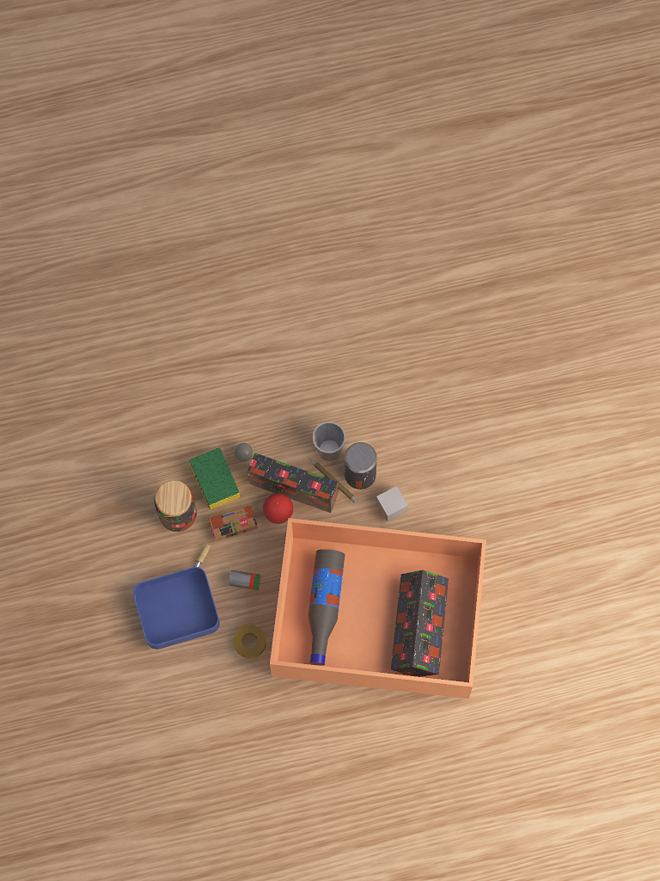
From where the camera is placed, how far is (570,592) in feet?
13.29

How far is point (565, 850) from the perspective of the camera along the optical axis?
12.759 feet

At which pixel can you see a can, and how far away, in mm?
[360, 465], 4013 mm

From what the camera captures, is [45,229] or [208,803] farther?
[45,229]

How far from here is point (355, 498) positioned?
4108 millimetres

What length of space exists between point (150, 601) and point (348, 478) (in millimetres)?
478

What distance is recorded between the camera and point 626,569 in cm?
406.7

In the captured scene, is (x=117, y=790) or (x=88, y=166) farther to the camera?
(x=88, y=166)

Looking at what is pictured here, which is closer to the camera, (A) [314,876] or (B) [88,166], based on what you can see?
(A) [314,876]

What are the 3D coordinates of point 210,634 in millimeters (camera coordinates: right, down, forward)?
(-242, 395, 4031)

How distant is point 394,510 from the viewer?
13.322 ft

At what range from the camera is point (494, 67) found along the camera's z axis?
4433 mm

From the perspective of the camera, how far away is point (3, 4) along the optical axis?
4.49 metres

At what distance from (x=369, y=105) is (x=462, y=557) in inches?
41.54

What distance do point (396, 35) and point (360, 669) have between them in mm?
1451

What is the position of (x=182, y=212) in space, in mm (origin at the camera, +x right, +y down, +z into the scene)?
(-322, -497, 4327)

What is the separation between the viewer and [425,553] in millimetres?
4078

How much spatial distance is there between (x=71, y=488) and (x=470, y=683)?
3.060ft
